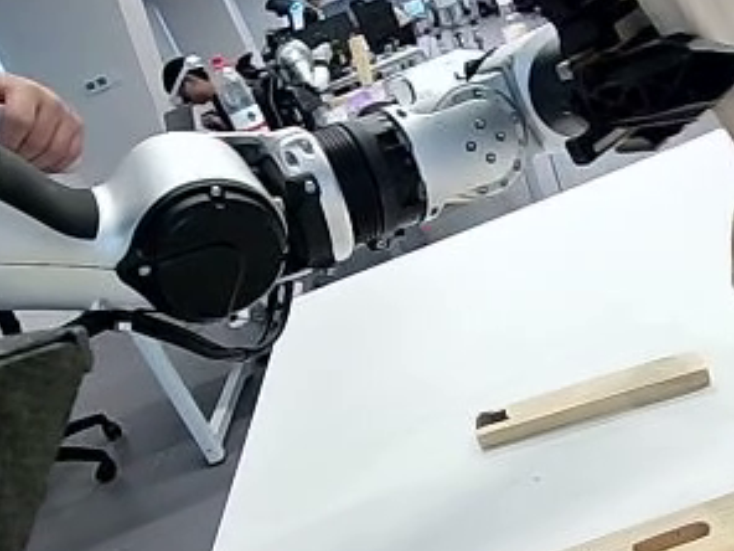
Straight-line distance, the point at (675, 445) to the point at (673, 532)?
[a] 136 millimetres [b] 96 millimetres
b
Can you estimate how far the point at (239, 229) is from the point at (303, 477)?
[a] 218 millimetres [b] 392 millimetres
a
Estimate depth: the point at (239, 229).
[a] 449 millimetres [b] 638 millimetres [c] 316 millimetres
c
So how far away from us is the point at (254, 537) in this picture?
[a] 96 millimetres [b] 204 millimetres [c] 435 millimetres [d] 45 millimetres
c
Tell me if the point at (673, 532) is nearer to the camera than 200 millimetres.
[a] Yes [b] No
b
